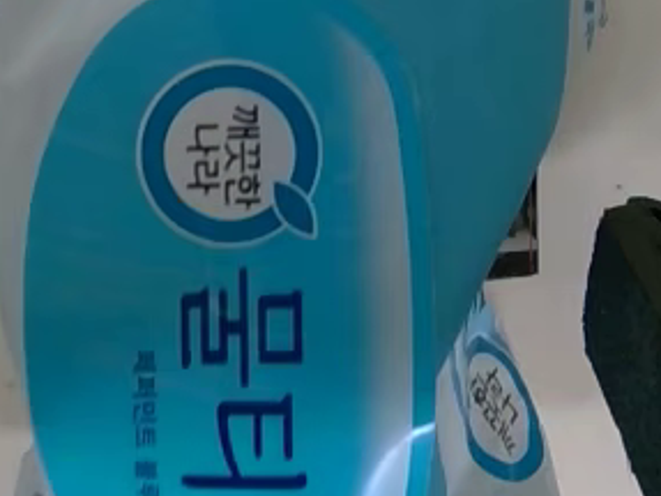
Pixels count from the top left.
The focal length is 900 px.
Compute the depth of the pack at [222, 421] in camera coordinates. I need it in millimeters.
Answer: The camera is 98 mm from the pack at [222, 421].
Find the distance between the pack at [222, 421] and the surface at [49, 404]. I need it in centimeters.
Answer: Roughly 1.9 cm.
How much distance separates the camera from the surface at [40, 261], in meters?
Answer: Roughly 0.097 m from the viewpoint.
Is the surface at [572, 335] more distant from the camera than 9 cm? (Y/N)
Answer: Y
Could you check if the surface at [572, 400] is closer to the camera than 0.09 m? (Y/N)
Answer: N
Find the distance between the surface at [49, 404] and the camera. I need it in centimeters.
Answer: It's 9.9 cm away.
